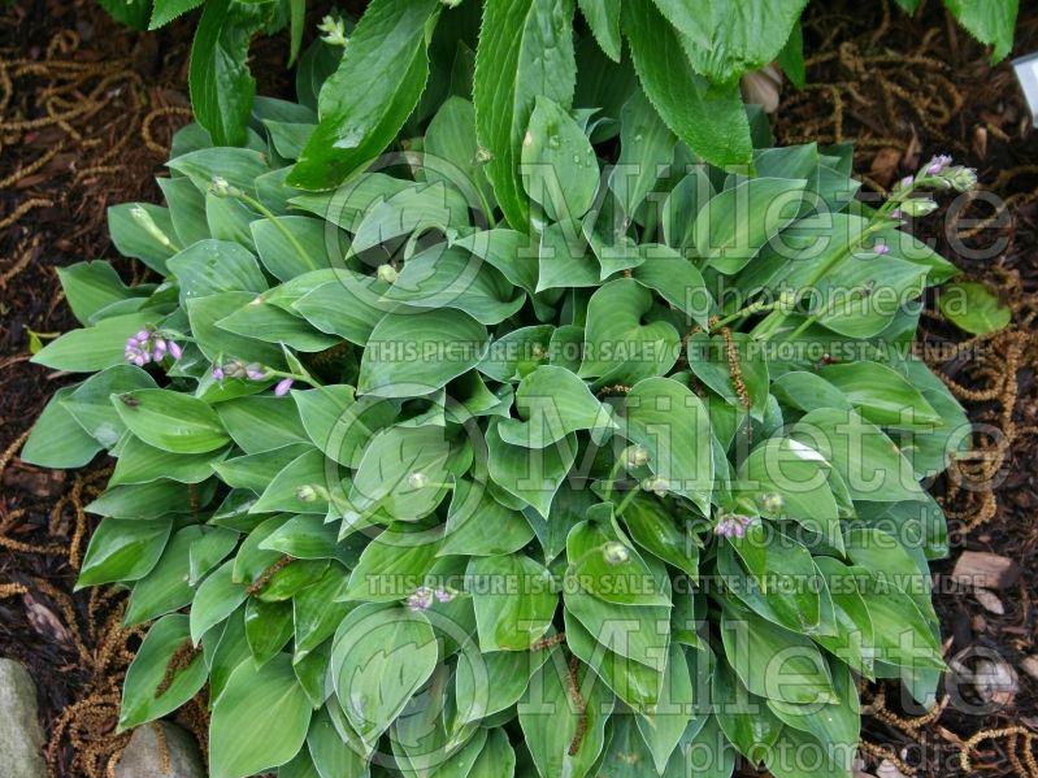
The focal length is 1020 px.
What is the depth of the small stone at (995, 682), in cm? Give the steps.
Edges: (995, 660), (995, 705)
Physical size ~ 10.2 cm
Size in pixels = 705 - 660 = 45 px
Depth = focal length * physical size / size in pixels = 1020 * 10.2 / 45 = 231.2 cm
